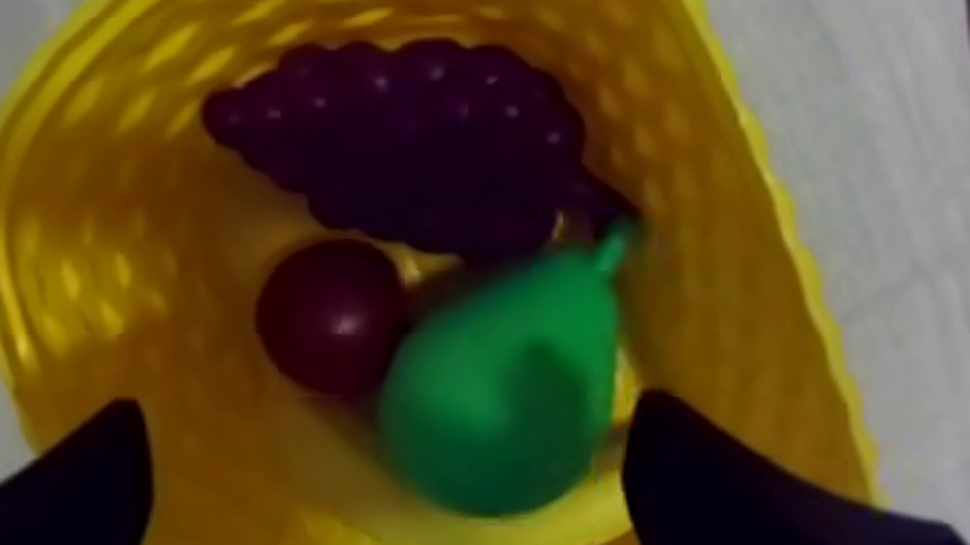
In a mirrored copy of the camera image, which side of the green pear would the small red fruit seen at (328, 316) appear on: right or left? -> Right.
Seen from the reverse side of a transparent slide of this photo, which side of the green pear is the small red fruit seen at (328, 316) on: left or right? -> Right.
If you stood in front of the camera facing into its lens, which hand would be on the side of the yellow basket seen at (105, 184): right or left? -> Right.
